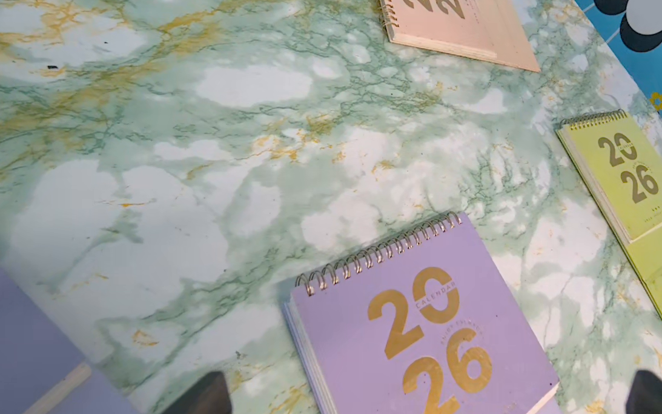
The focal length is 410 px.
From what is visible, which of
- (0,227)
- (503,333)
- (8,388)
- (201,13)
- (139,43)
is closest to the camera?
(8,388)

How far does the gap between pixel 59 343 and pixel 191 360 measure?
5.7cm

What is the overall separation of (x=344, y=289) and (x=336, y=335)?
0.03m

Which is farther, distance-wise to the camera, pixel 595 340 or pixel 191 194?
pixel 595 340

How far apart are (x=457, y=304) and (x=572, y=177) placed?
0.23m

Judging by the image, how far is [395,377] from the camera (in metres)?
0.26

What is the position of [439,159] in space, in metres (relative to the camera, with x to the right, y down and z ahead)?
(0.099, -0.040, 0.354)

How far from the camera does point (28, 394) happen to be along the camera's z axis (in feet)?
0.72

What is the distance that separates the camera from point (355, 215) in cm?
30.8

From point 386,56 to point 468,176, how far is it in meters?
0.14

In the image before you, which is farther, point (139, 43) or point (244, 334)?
point (139, 43)

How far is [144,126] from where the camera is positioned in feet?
0.96

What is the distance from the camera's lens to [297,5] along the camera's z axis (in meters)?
0.38

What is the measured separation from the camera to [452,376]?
263 millimetres

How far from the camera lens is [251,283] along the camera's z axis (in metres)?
0.27

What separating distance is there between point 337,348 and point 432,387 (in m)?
0.07

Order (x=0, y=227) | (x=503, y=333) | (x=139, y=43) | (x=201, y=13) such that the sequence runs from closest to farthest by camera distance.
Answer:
1. (x=0, y=227)
2. (x=503, y=333)
3. (x=139, y=43)
4. (x=201, y=13)

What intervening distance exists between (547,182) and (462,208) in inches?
4.77

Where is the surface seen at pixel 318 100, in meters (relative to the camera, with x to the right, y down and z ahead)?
(-0.007, -0.084, 0.343)

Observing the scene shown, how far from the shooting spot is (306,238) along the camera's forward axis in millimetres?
290

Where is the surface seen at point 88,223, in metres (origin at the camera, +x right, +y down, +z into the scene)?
(-0.129, 0.006, 0.262)

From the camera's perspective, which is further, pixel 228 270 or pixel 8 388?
pixel 228 270

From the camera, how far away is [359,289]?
10.68 inches
